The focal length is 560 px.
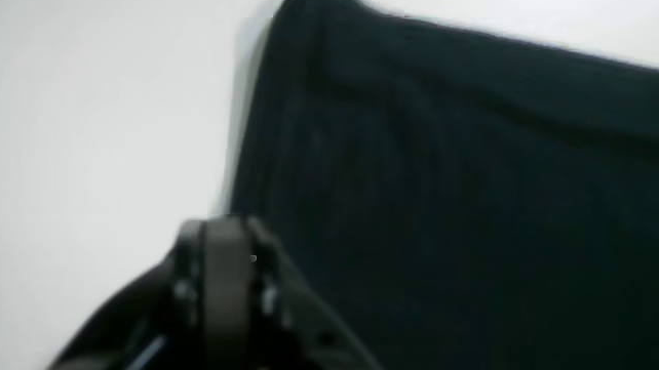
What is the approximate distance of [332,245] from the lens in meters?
0.203

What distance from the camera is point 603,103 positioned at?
0.850 feet

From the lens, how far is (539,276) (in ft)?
0.709

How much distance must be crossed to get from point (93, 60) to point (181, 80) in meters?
0.039

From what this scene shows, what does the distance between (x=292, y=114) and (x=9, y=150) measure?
0.117m

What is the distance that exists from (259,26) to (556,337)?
171 mm

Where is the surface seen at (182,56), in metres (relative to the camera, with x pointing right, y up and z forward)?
(-0.064, 0.055, 0.242)

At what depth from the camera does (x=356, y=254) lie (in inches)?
8.03

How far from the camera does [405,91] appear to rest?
250 mm

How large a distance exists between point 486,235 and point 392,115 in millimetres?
61

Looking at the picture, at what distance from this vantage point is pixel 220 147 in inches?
8.97

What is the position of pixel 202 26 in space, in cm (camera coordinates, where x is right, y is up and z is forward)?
(-5.7, 7.0, 25.0)

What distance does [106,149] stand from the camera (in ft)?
0.723

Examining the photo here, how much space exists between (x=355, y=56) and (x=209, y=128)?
68 mm

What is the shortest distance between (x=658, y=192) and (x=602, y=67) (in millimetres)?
60

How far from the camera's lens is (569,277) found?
0.714 feet

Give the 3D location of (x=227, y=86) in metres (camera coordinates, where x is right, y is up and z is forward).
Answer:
(-0.044, 0.041, 0.240)

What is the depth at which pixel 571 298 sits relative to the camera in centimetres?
21.5
